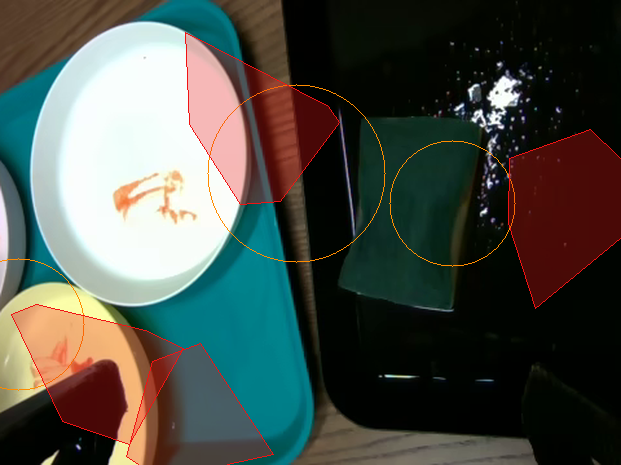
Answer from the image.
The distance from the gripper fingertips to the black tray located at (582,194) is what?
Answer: Roughly 169 mm
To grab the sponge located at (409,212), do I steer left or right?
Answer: Right
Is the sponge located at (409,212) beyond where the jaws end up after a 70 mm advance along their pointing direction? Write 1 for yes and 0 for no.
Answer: 1
